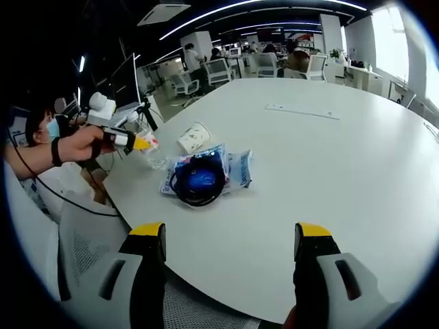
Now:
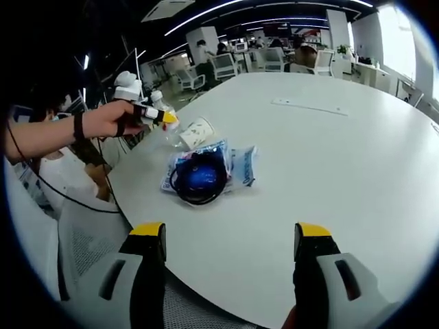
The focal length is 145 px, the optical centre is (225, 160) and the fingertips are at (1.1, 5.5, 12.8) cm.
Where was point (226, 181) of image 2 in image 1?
[224, 183]
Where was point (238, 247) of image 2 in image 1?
[238, 245]
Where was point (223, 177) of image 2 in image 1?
[221, 180]
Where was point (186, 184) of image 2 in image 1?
[185, 187]
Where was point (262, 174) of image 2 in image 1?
[259, 176]
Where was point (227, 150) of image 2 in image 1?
[224, 154]
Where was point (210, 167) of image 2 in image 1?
[208, 170]
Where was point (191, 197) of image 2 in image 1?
[191, 198]
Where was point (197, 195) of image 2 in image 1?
[197, 196]
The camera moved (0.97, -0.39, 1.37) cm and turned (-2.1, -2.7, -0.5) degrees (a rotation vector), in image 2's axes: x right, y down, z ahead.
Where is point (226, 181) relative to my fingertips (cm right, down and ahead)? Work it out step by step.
Match in image 1: (224, 183)
Lens distortion: small
Without the rotation = (224, 183) rotated by (2.1, 2.7, 0.5) degrees = (231, 178)
Parallax in x = 231 - 226 = 5 px, too small to triangulate
Estimated depth: about 26.2 cm
Right of the camera = (x - centre x) * depth / focal length = (226 - 225) * 26.2 / 145 = 0.2 cm
Down from the camera = (y - centre y) * depth / focal length = (181 - 160) * 26.2 / 145 = 3.8 cm
Offset = (right, down, depth) - fingertips = (0.2, 3.8, 26.2) - (1.1, 5.5, 12.8) = (-0.9, -1.7, 13.4) cm
If I closed now, would that point be between the fingertips? no
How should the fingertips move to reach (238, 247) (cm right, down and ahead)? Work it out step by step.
Match in image 1: (238, 245)
Lens distortion: too large to triangulate
Estimated depth: about 18.4 cm
Right of the camera: about 1.9 cm
Down from the camera: about 12.7 cm
Offset = (right, down, depth) - fingertips = (1.9, 12.7, 18.4) - (1.1, 5.5, 12.8) = (0.8, 7.2, 5.6) cm
If I closed now, would that point be between the fingertips? no
